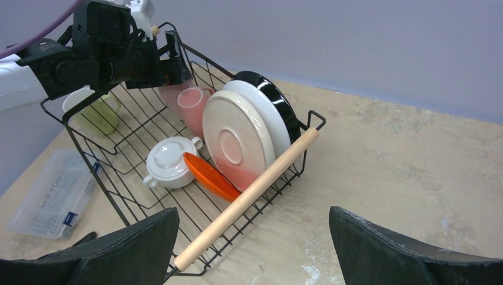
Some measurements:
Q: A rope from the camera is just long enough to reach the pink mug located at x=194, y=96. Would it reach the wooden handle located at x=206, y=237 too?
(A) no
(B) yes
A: (B) yes
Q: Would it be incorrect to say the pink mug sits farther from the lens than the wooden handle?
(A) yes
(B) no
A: (B) no
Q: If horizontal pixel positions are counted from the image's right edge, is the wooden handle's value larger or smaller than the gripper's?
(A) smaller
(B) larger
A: (B) larger
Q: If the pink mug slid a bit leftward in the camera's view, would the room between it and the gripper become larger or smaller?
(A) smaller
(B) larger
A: (B) larger
